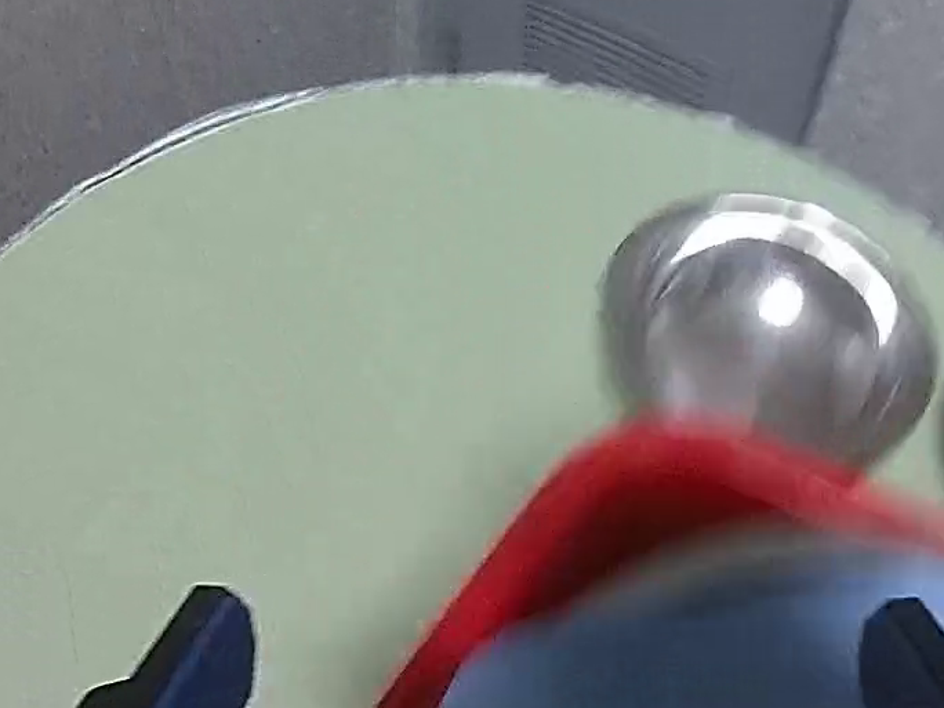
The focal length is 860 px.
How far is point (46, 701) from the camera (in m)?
0.31
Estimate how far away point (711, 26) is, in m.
1.41
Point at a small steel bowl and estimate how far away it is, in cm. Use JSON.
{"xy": [752, 311], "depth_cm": 46.0}
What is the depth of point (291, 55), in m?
1.53
